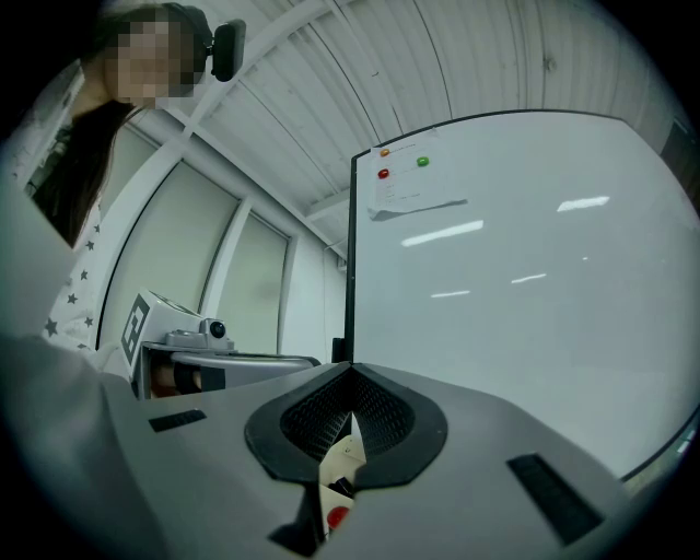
Determine the distance from point <406, 296> to the red magnet seen at <383, 174>. Answer in centimeters. No need to be exact.
~20 centimetres
Give the depth of the red magnet seen at <383, 174> relative to the camera. Answer in centimeters. No need to be exact.
~25 centimetres
How far apart are point <347, 139> and point <256, 323> in real space, point to point (centimeters)? No need to be exact.
~149 centimetres
